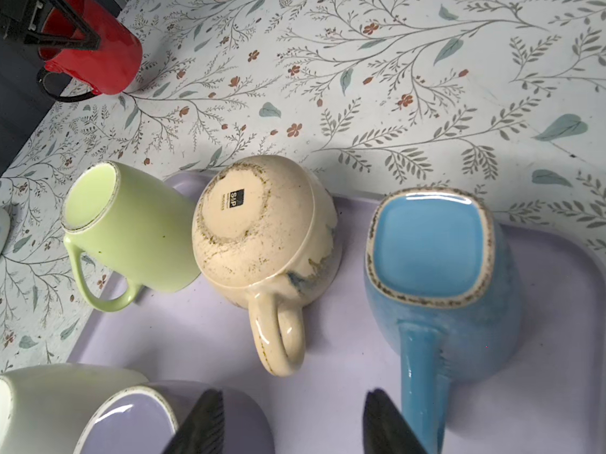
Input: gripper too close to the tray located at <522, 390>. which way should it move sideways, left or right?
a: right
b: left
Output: b
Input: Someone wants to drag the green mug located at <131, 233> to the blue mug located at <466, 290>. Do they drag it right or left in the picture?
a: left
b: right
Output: b
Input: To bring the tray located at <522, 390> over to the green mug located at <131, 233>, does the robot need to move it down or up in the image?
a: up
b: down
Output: a
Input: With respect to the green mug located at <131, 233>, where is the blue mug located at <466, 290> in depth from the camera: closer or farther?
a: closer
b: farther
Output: a
